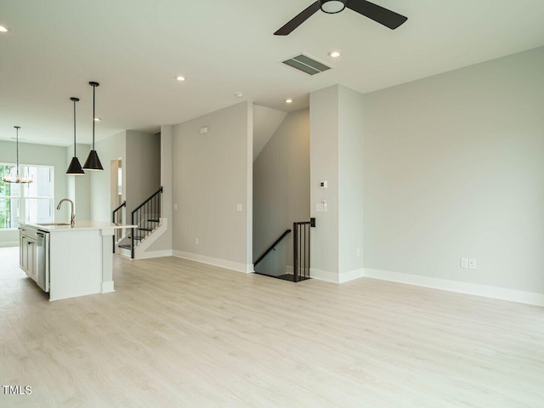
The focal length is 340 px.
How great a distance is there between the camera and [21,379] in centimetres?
230

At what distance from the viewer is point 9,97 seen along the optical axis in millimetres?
5637

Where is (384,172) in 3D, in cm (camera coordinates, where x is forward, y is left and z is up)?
(527, -177, 50)

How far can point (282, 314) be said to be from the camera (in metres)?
3.66

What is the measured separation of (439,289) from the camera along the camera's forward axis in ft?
15.2

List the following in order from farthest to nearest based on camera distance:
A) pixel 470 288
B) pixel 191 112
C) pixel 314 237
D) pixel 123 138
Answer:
1. pixel 123 138
2. pixel 191 112
3. pixel 314 237
4. pixel 470 288

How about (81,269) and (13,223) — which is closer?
(81,269)

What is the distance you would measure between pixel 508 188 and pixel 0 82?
707cm

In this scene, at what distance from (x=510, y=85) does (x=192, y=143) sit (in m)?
5.59

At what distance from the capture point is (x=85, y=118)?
23.7 feet

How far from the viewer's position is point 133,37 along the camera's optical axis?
3570mm

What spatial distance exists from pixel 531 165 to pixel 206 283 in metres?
4.51

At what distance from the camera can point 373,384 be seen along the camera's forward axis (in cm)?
223

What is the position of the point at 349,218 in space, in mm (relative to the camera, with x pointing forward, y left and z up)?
(5238, -1213, -232)

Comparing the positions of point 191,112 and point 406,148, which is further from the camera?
point 191,112

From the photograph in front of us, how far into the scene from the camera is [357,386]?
2.21 meters

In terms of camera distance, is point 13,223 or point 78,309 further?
point 13,223

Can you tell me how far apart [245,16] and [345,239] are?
131 inches

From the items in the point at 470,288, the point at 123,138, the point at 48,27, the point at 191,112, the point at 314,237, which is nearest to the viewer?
the point at 48,27

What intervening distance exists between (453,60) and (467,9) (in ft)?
3.99

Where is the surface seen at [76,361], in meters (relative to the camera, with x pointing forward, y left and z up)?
(2.56, 1.49, -1.20)

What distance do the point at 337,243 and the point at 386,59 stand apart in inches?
102

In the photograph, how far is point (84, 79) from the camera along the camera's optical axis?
4793 mm
